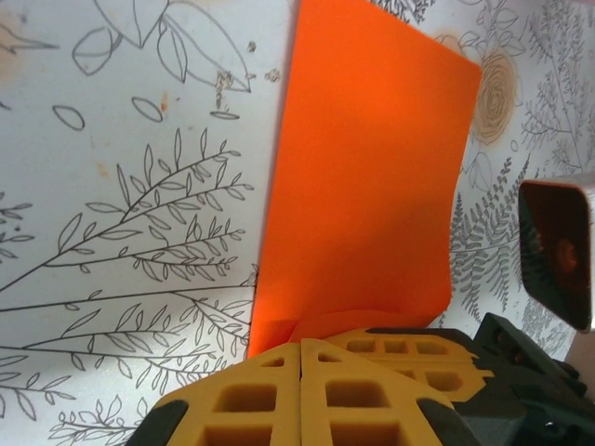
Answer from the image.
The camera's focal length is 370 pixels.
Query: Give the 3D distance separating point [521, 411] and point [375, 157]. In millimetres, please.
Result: Just about 84 mm.
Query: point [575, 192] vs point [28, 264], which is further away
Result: Point [575, 192], I'd say.
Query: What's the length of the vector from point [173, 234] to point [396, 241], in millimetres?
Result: Roughly 89 mm in a straight line.
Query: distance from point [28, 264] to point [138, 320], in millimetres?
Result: Around 29 mm, point to point.
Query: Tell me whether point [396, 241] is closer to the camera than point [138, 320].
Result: No.
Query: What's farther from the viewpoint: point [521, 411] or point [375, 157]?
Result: I think point [375, 157].
